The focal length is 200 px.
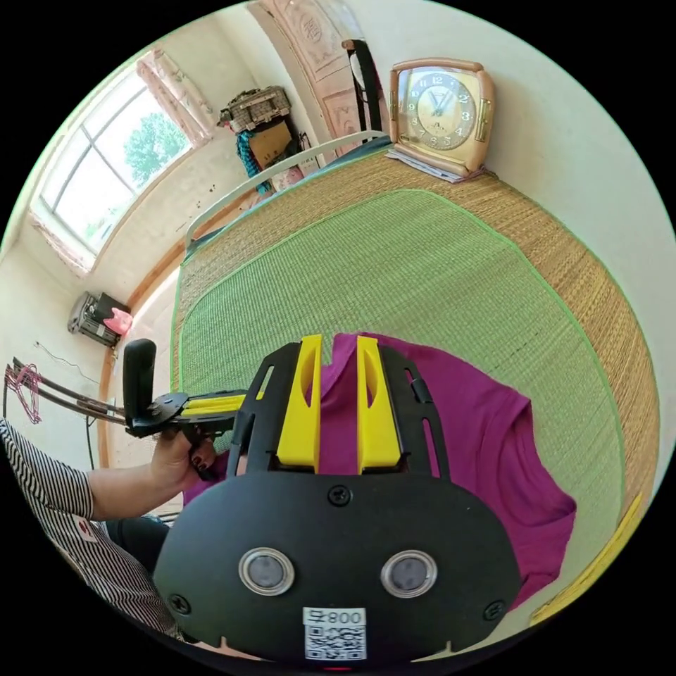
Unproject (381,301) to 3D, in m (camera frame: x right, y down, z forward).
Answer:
(0.061, -0.063, 0.284)

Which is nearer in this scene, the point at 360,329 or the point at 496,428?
the point at 496,428

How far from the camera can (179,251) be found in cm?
204.6

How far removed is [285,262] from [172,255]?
2993mm

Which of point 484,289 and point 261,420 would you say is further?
point 484,289

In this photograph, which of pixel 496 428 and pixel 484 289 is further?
pixel 484 289

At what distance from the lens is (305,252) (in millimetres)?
376

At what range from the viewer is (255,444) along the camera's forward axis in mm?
61

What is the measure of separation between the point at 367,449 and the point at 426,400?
0.113 ft

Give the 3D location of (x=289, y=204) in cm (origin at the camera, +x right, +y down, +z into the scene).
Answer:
(-15.2, -41.2, 49.2)

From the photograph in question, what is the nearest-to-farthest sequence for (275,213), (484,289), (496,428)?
1. (496,428)
2. (484,289)
3. (275,213)

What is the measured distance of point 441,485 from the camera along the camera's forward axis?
0.147 ft

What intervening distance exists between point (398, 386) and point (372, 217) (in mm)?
404

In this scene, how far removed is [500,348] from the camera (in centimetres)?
21.0

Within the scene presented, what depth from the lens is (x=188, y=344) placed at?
1.226 ft

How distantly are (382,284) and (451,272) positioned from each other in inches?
4.54

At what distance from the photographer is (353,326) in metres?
0.281

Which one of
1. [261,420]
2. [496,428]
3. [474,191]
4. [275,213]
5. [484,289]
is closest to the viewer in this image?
[261,420]

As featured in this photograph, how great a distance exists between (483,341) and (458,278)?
0.350 ft

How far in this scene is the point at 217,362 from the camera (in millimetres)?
330

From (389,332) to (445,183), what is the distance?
1.482ft

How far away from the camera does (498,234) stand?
267mm

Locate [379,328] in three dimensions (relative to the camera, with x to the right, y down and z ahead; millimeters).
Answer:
(54, -20, 268)
